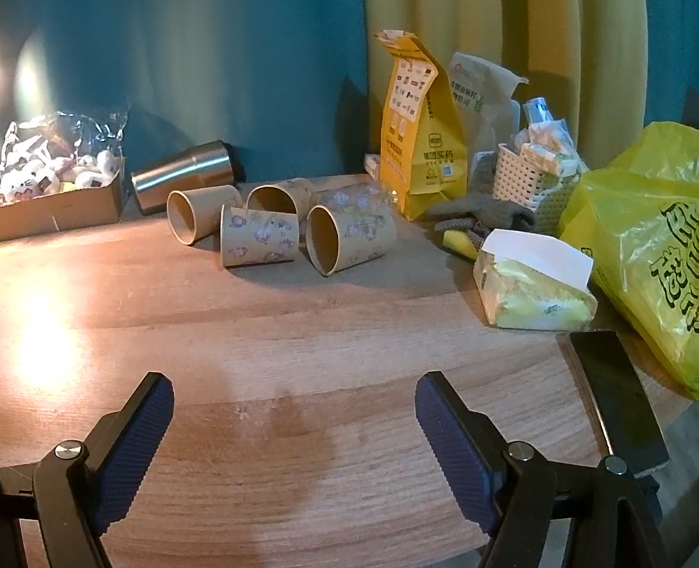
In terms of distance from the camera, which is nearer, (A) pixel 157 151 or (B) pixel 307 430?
(B) pixel 307 430

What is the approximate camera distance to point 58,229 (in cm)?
44.3

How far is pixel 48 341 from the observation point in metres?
0.278

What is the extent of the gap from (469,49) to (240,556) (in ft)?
2.491

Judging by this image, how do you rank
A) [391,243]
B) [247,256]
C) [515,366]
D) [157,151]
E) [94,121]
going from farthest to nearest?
[157,151]
[94,121]
[391,243]
[247,256]
[515,366]

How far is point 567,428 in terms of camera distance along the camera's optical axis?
10.10 inches

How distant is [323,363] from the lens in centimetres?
30.8

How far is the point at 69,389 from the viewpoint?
243 millimetres

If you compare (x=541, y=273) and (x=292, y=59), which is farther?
(x=292, y=59)

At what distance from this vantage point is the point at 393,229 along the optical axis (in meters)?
0.416

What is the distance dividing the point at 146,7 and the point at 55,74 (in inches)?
7.46

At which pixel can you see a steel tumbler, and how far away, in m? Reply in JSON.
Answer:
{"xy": [186, 175], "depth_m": 0.494}

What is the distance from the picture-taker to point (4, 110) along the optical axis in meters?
0.361

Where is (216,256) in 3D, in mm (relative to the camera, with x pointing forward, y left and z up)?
(423, 159, 33)

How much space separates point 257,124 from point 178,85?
0.506 ft

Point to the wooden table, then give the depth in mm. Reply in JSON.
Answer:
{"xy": [299, 338], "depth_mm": 330}

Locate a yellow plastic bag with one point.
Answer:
[667, 249]

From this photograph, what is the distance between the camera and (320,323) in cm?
34.6

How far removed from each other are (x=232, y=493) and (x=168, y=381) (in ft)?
0.482

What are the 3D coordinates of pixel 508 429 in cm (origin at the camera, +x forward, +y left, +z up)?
(25.9, -13.0, -11.4)
